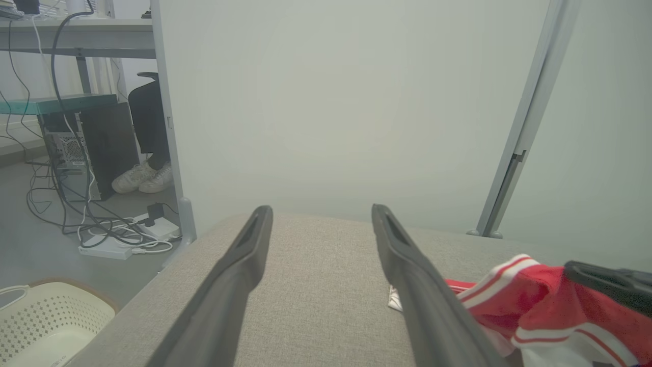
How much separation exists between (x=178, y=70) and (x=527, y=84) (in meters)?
0.942

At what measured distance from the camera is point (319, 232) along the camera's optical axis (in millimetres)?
465

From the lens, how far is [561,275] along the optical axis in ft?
0.518

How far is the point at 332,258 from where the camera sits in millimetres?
385

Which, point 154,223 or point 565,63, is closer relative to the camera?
point 565,63

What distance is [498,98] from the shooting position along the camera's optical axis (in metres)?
0.639

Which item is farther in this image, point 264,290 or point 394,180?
point 394,180

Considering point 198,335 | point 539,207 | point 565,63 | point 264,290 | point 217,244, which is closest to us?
point 198,335

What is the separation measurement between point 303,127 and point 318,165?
0.392 ft

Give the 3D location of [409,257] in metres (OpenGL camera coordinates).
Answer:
(0.025, -0.019, -0.075)

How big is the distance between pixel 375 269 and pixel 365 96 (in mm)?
490

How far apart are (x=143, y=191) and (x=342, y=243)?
1.571 m

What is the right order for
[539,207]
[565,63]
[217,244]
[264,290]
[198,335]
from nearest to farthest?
[198,335]
[264,290]
[217,244]
[565,63]
[539,207]

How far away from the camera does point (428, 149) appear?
0.709 metres

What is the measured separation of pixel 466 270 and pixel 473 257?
0.054 metres

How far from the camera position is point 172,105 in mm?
734

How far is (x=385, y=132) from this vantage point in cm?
70.5

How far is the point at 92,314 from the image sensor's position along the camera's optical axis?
0.591 m

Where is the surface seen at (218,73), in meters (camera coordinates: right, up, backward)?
(-0.298, 0.338, -0.686)

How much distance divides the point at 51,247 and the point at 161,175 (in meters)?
0.674

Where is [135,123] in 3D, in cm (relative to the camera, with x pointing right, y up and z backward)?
(-113.8, 42.6, -145.9)

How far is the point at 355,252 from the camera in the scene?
405mm

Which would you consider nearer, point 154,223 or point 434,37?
point 434,37
